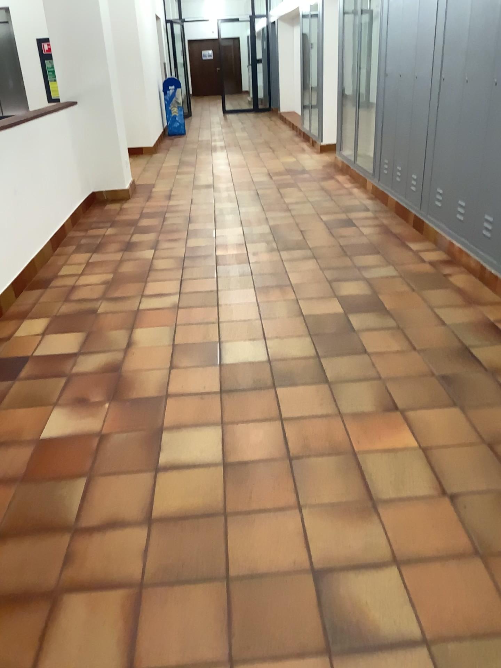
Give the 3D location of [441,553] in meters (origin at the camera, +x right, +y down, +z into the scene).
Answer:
(0.57, 0.68, 1.67)

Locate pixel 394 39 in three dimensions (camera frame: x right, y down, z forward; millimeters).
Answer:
(1285, -2556, 4945)

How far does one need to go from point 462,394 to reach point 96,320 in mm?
2066

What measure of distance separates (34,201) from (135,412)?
8.13 feet

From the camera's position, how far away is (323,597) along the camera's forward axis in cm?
154

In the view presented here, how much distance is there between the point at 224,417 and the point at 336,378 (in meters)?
0.59

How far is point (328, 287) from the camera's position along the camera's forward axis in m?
3.65

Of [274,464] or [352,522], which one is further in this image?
[274,464]

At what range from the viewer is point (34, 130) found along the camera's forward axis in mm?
4262

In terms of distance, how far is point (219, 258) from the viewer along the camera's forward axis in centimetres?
427

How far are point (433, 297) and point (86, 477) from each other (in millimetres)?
2344

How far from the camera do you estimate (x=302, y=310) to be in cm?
332

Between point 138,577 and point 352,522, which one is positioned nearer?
point 138,577

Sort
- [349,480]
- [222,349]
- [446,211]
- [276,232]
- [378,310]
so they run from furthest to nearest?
1. [276,232]
2. [446,211]
3. [378,310]
4. [222,349]
5. [349,480]

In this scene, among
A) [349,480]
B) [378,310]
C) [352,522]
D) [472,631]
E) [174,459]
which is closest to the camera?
[472,631]

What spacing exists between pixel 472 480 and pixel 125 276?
280 centimetres

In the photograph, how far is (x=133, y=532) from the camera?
1.79 meters

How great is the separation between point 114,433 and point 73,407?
1.03ft

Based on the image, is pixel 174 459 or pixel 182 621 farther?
pixel 174 459

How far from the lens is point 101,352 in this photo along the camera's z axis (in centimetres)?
295

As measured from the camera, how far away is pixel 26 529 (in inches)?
71.7

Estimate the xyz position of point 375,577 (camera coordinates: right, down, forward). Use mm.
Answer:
(362, 717, 1596)

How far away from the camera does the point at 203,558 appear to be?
168cm
